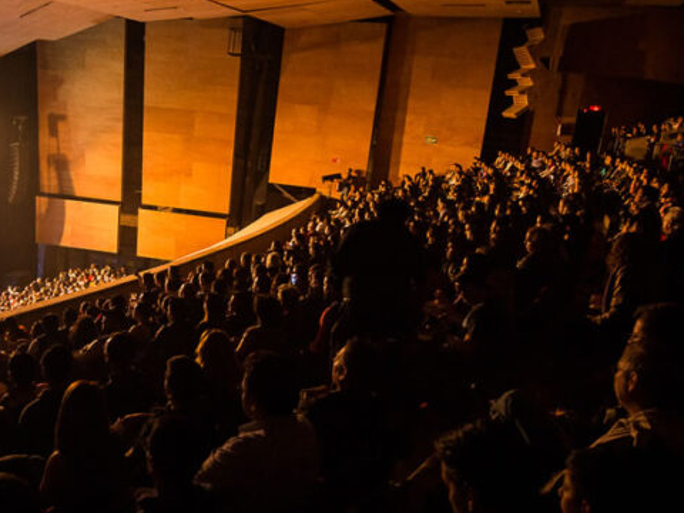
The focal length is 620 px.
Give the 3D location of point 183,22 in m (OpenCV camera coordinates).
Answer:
(-4.15, -6.10, 15.44)

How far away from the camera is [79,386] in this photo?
7.72ft

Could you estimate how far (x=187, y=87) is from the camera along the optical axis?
15904mm

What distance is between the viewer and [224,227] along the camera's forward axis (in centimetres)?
1664

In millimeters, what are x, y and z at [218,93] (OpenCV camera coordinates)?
(-3267, -4282, 15818)

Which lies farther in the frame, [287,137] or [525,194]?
[287,137]

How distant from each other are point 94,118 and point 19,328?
11.0 metres

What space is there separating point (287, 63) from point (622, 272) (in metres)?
13.9

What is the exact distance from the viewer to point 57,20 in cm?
1258

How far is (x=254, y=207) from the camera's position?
1712 cm

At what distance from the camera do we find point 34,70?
53.7ft

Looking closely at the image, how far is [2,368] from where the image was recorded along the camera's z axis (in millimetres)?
5511

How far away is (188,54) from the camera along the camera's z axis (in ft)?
51.4

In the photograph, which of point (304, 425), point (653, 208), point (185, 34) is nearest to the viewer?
point (304, 425)

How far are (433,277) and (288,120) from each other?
11.9 meters

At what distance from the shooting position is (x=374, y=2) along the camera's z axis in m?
13.6

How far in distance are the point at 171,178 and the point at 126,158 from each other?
1.47m

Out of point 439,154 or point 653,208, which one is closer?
point 653,208

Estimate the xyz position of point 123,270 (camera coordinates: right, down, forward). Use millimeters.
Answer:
(-6025, 371, 16357)

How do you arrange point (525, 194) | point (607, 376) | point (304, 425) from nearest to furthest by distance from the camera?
point (304, 425) < point (607, 376) < point (525, 194)

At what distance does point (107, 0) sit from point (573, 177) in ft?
28.4

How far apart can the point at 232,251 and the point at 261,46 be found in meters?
7.25
